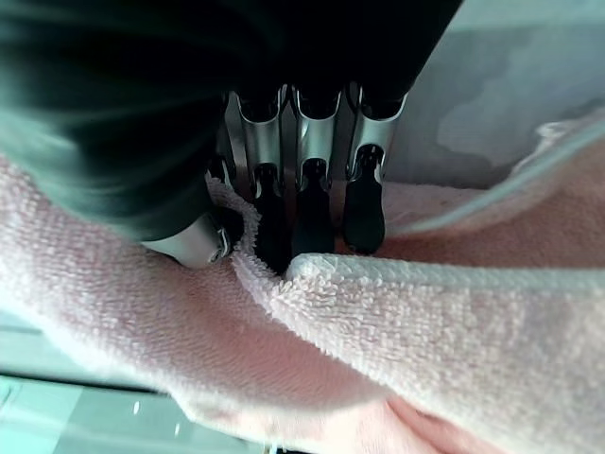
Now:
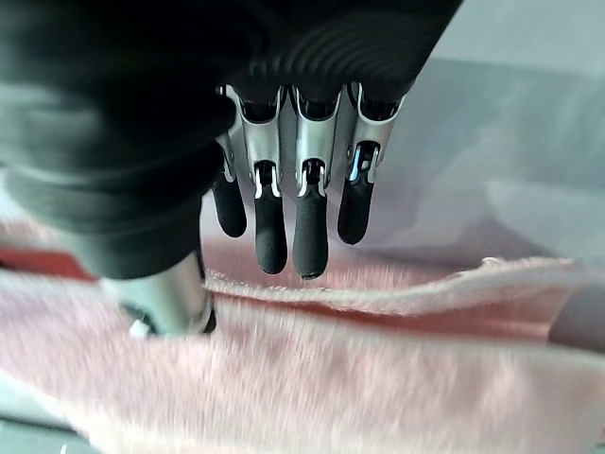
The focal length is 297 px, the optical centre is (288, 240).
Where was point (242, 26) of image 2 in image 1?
on the gripper
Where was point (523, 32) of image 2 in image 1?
out of view
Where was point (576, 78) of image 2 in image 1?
out of view
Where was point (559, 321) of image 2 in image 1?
out of view
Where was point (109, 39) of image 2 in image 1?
on the gripper
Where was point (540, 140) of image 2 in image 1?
out of view
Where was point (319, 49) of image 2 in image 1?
on the gripper
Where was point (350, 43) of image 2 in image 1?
on the gripper
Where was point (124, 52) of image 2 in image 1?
on the gripper
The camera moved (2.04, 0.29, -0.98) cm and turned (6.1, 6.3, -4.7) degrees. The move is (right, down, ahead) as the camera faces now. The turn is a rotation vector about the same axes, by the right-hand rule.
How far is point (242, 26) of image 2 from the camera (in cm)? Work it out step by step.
Match in image 1: it moves with the camera, so can't triangulate
Depth by eye: about 5.3 cm
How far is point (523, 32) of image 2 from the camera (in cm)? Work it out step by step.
Match in image 1: out of view, so can't triangulate
Depth by eye: about 12.4 cm
